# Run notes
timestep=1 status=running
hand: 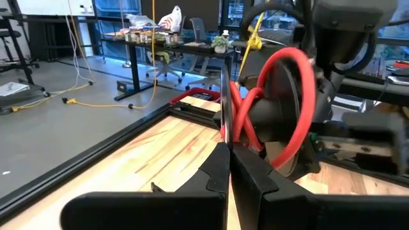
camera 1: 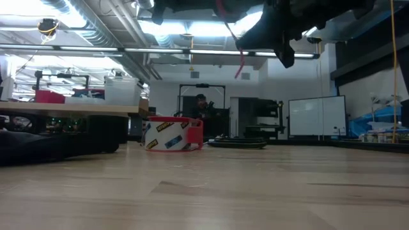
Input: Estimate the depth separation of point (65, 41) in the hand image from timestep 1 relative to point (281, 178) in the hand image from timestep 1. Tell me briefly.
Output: Something like 4.31 m.
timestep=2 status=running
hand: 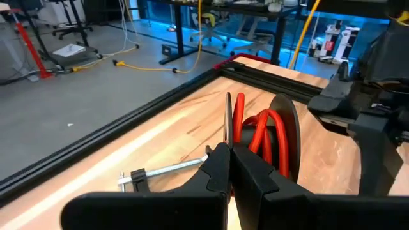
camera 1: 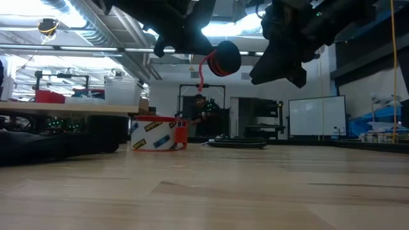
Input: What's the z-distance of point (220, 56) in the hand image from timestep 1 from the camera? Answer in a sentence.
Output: It's roughly 1.90 m from the lens.
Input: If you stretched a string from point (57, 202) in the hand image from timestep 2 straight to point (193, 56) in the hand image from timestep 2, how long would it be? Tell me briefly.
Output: 3.00 m or so.
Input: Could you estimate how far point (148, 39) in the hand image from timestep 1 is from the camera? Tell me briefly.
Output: Around 2.17 m.
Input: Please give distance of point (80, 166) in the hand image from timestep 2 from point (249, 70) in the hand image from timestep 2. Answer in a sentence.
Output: The distance is about 0.50 m.
